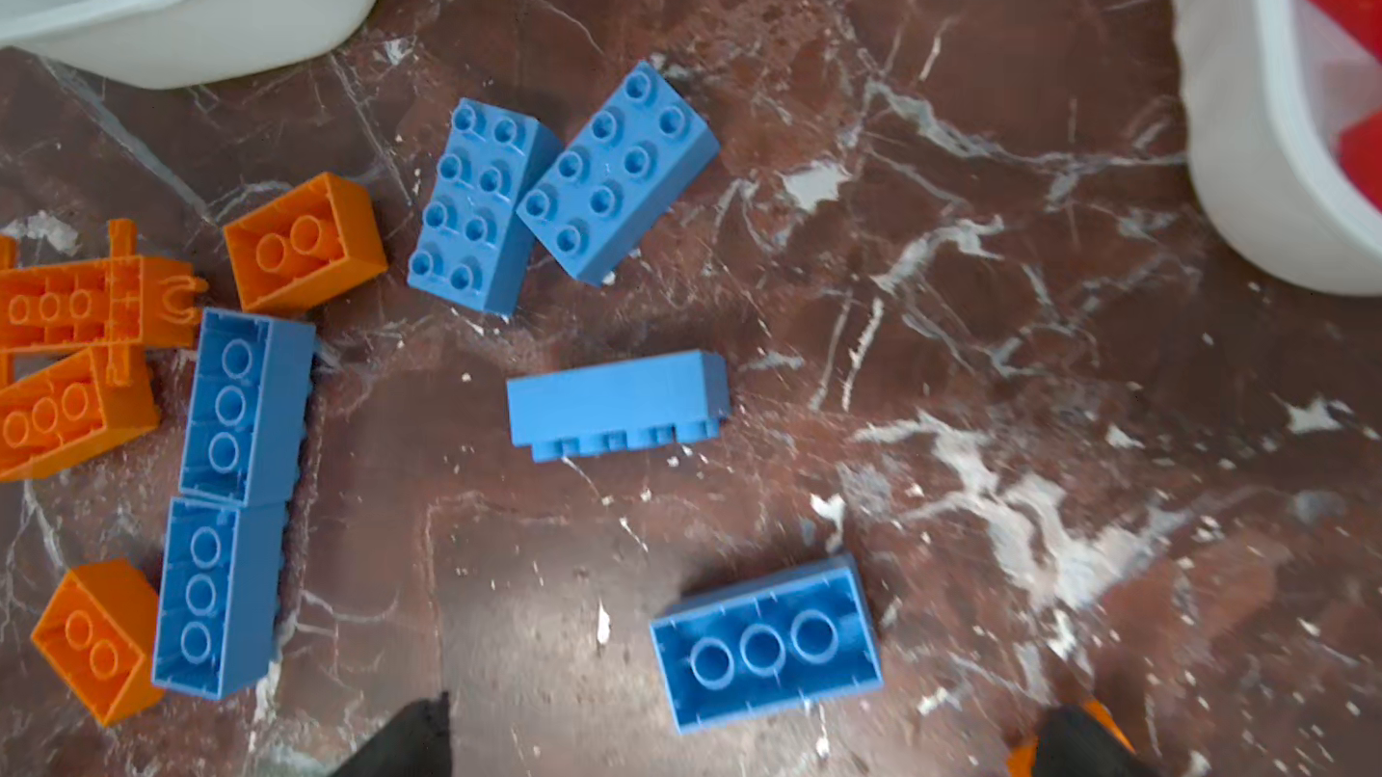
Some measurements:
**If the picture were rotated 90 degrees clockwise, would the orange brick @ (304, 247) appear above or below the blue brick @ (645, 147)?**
Above

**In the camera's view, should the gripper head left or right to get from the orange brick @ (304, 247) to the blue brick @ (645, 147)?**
Right

